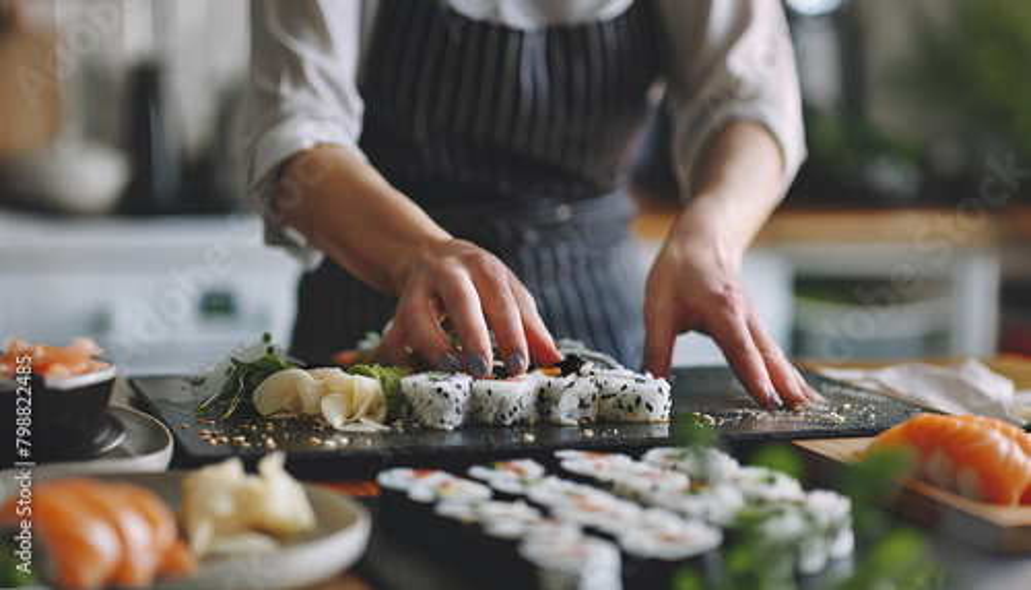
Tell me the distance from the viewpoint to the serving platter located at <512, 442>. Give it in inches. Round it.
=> approx. 39 in
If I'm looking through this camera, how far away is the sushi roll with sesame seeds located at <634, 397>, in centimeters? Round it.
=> approx. 107 cm
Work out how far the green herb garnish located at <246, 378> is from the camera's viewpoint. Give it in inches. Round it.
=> approx. 43 in
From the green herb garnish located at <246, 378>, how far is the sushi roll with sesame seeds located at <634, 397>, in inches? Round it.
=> approx. 10 in
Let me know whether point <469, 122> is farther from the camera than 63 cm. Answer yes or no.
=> yes
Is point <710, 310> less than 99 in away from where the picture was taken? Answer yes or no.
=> yes
